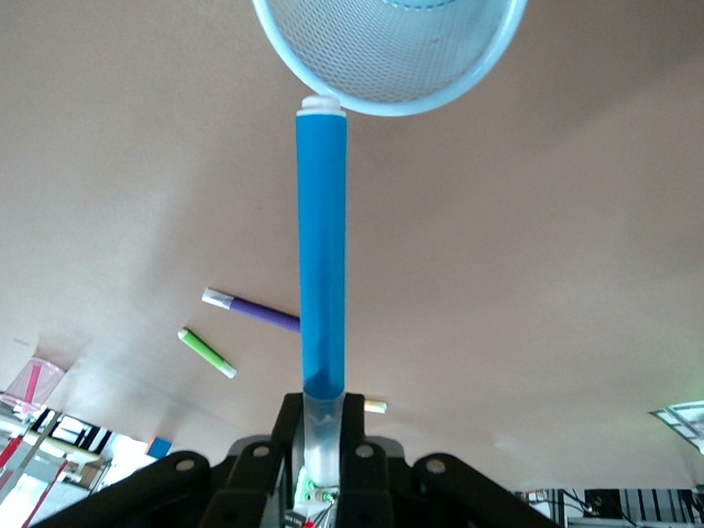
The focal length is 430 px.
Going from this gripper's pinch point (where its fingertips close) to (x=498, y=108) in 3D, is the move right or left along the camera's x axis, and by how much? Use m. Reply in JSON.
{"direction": "right", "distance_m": 0.096}

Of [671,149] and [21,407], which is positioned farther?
[21,407]

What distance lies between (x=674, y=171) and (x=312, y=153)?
24.6 cm

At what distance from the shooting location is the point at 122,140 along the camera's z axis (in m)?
0.349

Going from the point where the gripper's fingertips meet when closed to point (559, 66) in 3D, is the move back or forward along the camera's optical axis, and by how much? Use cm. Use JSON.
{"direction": "forward", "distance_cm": 6.1}

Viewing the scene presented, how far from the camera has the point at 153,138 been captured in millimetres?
339

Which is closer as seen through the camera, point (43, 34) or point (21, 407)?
point (43, 34)

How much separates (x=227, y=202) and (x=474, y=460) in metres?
0.653

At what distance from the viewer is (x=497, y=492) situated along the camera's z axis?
0.100 m

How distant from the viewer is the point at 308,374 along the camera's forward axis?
143 millimetres

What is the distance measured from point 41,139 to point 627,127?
0.454 metres

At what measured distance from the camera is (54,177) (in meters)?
0.414

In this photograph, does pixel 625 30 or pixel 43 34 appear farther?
pixel 43 34

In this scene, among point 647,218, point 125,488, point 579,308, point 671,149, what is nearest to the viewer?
point 125,488

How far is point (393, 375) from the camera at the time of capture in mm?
572

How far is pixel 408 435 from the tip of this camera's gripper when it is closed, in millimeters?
640

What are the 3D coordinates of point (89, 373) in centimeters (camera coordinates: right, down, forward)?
(-61.2, 24.9, 97.4)

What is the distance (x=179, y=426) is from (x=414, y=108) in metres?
1.233

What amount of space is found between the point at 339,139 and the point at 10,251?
64.2cm

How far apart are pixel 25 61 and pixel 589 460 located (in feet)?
2.648

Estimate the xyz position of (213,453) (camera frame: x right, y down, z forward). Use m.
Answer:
(-0.456, 0.609, 1.370)

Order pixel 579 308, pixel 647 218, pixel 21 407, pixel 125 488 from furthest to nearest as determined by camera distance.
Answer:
pixel 21 407 → pixel 579 308 → pixel 647 218 → pixel 125 488

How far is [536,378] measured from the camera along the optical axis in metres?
0.486

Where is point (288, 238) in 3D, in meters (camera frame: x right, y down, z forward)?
(-0.061, -0.026, 0.397)

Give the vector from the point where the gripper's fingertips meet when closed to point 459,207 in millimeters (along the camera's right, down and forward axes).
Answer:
(89, -103, 154)

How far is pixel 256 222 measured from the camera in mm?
391

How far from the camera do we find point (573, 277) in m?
0.344
